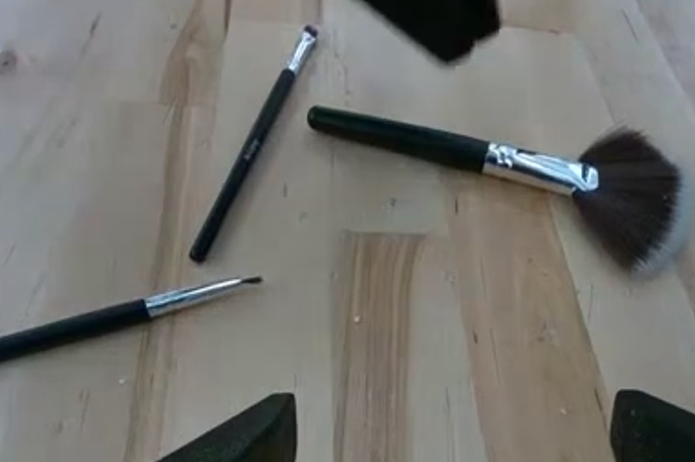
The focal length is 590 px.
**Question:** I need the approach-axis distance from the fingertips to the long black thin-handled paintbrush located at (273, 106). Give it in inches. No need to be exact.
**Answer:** 6

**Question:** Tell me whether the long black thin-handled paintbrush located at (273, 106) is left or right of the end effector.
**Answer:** left

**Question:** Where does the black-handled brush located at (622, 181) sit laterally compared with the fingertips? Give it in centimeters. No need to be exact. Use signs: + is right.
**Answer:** +7

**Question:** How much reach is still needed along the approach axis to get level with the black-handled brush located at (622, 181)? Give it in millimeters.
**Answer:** 131

